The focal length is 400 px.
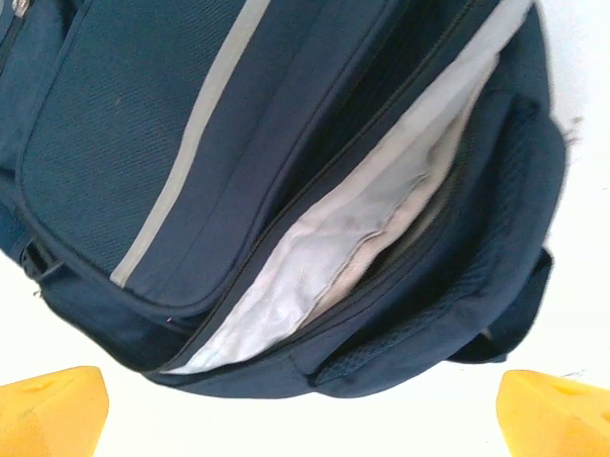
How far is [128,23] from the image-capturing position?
0.652 ft

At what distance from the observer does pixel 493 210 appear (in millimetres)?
157

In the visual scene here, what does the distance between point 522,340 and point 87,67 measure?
0.262 metres

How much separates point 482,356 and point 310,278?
0.096 m

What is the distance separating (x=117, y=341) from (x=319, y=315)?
135 millimetres

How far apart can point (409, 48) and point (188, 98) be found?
10.0cm

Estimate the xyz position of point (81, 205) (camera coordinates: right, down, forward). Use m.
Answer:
(-0.120, -0.012, 0.210)

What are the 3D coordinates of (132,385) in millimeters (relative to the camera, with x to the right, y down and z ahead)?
(-126, 114, 283)

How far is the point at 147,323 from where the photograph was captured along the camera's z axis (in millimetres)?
228

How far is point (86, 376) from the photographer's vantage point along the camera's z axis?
3.38 inches

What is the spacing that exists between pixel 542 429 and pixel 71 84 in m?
0.250

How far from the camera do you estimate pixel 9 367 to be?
0.325 m

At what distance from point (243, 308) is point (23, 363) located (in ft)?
0.844

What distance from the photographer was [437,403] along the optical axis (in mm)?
213

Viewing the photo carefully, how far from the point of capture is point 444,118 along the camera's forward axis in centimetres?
15.0

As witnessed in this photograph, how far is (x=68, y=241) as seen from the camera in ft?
0.702

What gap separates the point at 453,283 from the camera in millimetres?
163

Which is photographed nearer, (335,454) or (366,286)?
(366,286)

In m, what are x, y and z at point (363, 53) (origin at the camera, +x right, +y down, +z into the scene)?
(0.023, -0.070, 0.158)

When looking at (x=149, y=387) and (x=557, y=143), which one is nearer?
(x=557, y=143)

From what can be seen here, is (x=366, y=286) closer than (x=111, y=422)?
Yes
